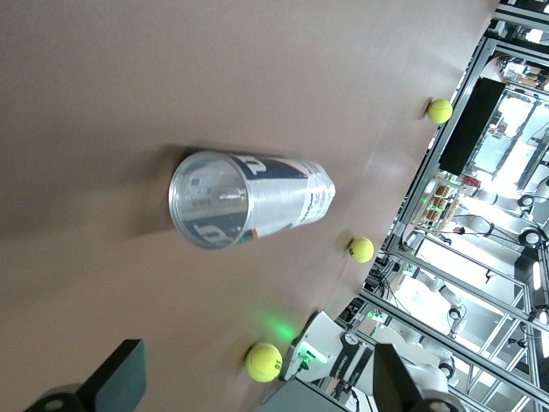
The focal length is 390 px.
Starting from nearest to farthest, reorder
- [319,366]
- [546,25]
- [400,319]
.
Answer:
[319,366], [546,25], [400,319]

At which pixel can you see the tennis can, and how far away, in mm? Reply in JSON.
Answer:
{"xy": [245, 198], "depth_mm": 289}

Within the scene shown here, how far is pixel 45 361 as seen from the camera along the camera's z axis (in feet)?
0.91

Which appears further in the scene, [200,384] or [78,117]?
[200,384]

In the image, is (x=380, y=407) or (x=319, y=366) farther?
(x=319, y=366)

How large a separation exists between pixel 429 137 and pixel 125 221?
132.1 cm

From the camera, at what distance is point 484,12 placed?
46.09 inches

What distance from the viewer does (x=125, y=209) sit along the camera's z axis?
11.00 inches

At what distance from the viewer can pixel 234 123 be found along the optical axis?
0.35 metres

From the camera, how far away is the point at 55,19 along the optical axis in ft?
0.61

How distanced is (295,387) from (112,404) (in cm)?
111.7

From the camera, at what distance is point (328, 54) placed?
44.0 cm

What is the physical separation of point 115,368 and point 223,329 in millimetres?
430

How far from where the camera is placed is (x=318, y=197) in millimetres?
404

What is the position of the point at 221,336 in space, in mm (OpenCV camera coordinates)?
(-75, 185, 546)

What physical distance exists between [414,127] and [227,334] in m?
0.79

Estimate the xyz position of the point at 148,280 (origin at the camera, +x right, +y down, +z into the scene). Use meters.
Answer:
(-0.110, 0.066, 0.340)

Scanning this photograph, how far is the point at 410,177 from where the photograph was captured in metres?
1.42
